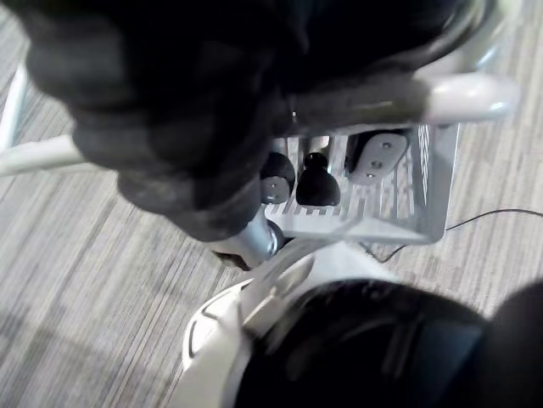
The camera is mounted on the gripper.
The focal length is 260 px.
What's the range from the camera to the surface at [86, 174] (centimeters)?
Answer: Maybe 66.7cm.
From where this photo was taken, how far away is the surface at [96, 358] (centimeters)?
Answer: It's 59.1cm away.
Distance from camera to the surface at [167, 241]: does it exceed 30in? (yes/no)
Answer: no
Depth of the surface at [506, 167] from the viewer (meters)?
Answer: It's 0.674m away.
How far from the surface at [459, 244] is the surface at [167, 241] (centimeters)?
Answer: The distance is about 73.6cm.
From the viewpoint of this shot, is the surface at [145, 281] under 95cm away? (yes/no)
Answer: yes
